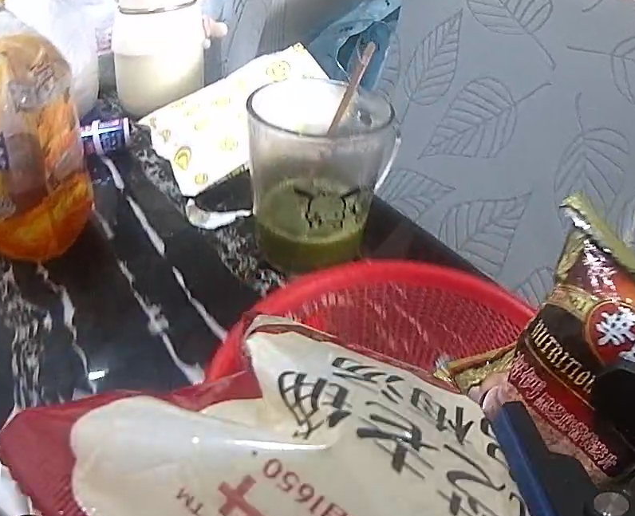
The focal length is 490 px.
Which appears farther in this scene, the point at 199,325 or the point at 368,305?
the point at 199,325

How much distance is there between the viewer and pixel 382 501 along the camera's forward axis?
60 mm

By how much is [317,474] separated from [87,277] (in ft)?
0.97

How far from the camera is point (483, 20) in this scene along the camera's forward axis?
1.684 ft

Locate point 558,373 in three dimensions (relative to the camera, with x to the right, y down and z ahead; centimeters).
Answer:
(6.5, 3.1, 11.8)

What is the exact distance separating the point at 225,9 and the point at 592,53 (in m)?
0.42

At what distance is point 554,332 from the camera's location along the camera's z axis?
0.12 meters

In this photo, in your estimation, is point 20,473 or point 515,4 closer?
point 20,473

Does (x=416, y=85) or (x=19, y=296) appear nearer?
(x=19, y=296)

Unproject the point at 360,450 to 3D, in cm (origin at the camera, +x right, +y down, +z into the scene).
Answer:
(0.6, 2.8, 6.6)

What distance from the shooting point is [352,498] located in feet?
0.20

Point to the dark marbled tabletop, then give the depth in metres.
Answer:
(9, 334), 0.269 metres

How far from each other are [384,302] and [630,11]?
477 millimetres

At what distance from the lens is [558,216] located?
0.48 m

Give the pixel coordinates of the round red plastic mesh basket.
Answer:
(384, 294)

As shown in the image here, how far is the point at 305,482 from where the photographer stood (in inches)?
2.40

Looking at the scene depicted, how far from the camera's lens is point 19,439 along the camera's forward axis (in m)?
0.07

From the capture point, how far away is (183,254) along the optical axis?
1.094 feet
